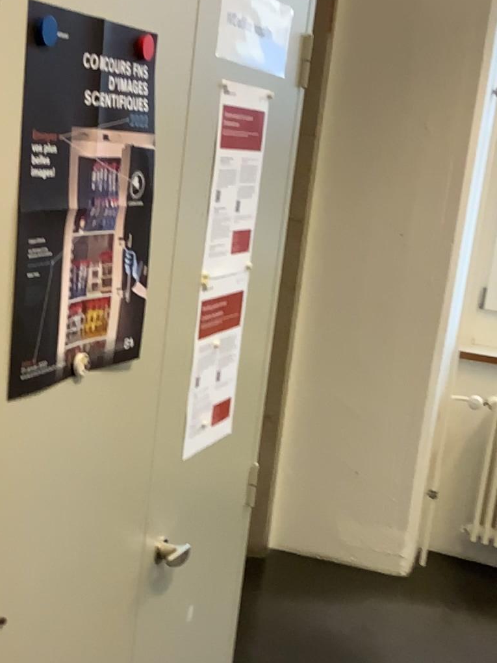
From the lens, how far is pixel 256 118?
171cm

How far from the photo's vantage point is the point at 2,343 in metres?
1.11

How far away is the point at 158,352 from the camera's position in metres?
1.53

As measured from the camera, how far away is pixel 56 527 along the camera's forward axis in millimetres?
1310

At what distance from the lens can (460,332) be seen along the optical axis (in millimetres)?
4185

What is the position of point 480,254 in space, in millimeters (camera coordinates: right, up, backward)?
(912, 299, -4111)

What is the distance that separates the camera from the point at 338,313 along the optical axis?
3992mm

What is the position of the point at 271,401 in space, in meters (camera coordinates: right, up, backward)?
(0.09, -0.27, -3.97)

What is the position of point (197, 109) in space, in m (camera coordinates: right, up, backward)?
(-0.07, 0.32, -1.52)

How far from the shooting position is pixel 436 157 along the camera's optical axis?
3788 millimetres

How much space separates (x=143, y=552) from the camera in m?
1.59

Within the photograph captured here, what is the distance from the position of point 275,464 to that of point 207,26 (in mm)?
2784

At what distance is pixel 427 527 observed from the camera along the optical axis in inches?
169
